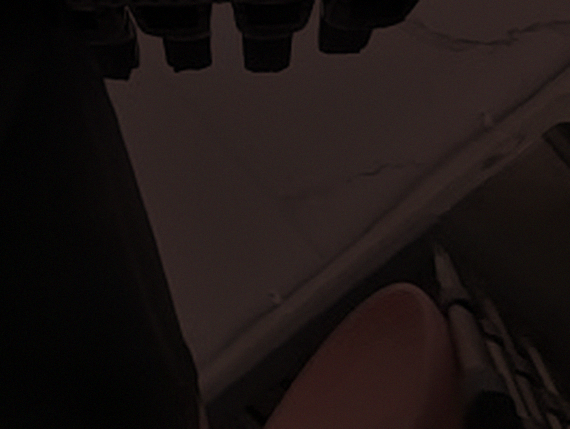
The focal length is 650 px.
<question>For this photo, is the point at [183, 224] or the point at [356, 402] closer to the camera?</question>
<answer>For the point at [183, 224] versus the point at [356, 402], closer to the camera is the point at [356, 402].</answer>
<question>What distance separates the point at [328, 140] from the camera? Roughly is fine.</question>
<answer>The distance between the lens and the point at [328, 140] is 0.49 metres.</answer>
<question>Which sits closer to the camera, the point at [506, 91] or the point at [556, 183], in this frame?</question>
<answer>The point at [506, 91] and the point at [556, 183] differ in depth, and the closer of them is the point at [556, 183].</answer>
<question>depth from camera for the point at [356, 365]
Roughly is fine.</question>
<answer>The camera is separated from the point at [356, 365] by 0.27 metres.</answer>
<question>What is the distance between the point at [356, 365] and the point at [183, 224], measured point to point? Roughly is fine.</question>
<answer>The segment joining the point at [356, 365] and the point at [183, 224] has a length of 0.28 metres.</answer>
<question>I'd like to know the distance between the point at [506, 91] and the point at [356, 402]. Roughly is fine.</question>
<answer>The distance separating the point at [506, 91] and the point at [356, 402] is roughly 0.30 metres.</answer>
